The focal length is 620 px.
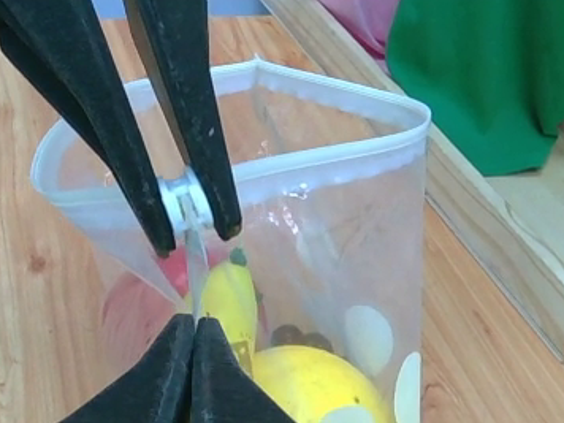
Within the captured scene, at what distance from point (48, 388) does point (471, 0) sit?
488 millimetres

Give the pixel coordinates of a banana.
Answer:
(230, 303)

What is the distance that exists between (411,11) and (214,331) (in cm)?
52.7

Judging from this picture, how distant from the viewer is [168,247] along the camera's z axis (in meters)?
0.141

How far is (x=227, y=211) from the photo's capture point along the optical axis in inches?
5.49

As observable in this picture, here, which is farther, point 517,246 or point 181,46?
point 517,246

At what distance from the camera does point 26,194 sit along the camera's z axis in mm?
487

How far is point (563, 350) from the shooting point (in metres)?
0.489

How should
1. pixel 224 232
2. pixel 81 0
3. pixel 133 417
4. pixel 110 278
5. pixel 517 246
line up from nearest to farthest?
pixel 133 417 → pixel 81 0 → pixel 224 232 → pixel 110 278 → pixel 517 246

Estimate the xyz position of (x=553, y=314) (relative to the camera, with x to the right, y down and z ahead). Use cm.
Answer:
(20.8, 8.0, 49.1)

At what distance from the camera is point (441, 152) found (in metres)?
0.571

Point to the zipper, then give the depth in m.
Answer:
(184, 203), 0.136 m

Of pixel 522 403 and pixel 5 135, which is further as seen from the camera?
pixel 5 135

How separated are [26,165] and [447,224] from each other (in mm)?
377

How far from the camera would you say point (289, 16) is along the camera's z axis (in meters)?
0.756

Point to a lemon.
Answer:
(314,390)

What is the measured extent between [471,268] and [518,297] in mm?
45

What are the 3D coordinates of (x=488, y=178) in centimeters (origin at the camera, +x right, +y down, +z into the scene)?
(20.3, -3.2, 63.5)

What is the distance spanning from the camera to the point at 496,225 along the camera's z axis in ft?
1.732

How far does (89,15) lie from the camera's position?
11.7cm
